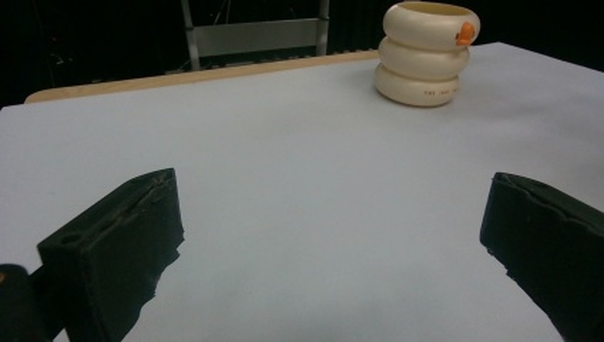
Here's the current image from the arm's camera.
- Of the spot at pixel 410,120 and the spot at pixel 549,244, which lies nearer to the camera? Tell me briefly.
- Pretty sure it's the spot at pixel 549,244.
- Find the real distance, not the image one, between the holder at 426,50 and the spot at pixel 410,120. Tell me briefly.
- About 2.9 inches apart.
- How far are the spot at pixel 114,215 and the spot at pixel 167,230 from each other? Tell me briefly.
- 0.7 inches or so.
- distance from camera to the holder at 426,50? Tell me briefly.
- Its depth is about 12.8 inches.
- distance camera the spot at pixel 114,215
Tell me briefly.
- Depth: 2.5 inches.
- How far do you reckon the spot at pixel 406,190 is from the spot at pixel 409,201? Tell me briefly.
- The distance is about 0.5 inches.
